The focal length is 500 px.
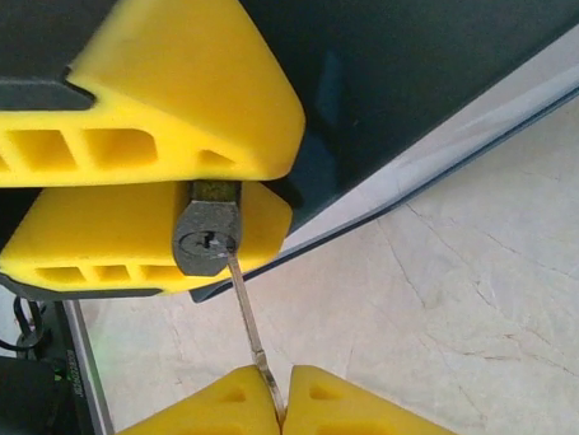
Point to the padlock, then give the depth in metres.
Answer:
(206, 234), 0.096 metres

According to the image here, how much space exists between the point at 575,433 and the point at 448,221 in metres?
0.097

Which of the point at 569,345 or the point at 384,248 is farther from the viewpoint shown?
the point at 384,248

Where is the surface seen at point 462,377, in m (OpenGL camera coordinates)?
(0.071, -0.066, -0.209)

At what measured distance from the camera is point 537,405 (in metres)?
0.189

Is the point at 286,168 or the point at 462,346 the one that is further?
the point at 462,346

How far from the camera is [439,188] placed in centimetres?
24.4

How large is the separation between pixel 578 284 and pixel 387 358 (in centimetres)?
8.6

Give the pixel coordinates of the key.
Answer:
(251,328)

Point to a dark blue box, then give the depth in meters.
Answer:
(444, 17), 0.078 meters

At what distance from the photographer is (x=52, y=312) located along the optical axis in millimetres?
435

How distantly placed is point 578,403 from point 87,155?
0.186 m

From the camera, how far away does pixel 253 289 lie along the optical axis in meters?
0.302

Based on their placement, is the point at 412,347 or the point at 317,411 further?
the point at 412,347

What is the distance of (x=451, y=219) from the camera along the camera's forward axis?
23.5 centimetres

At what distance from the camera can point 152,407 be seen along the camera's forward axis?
0.327 m

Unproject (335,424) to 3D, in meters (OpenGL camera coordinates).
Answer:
(0.006, -0.029, -0.071)

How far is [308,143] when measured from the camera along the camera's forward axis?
0.103 meters

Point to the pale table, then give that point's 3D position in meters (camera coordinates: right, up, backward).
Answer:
(533, 322), at (0.096, -0.041, -0.199)

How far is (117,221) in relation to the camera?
111 mm

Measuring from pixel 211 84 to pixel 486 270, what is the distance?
0.576 ft
